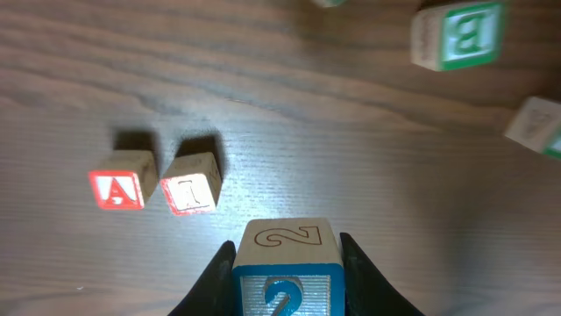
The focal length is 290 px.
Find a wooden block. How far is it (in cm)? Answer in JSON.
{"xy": [124, 179], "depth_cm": 17.8}
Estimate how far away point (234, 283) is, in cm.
7.7
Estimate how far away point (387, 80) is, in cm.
18.6
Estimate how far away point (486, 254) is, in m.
0.260
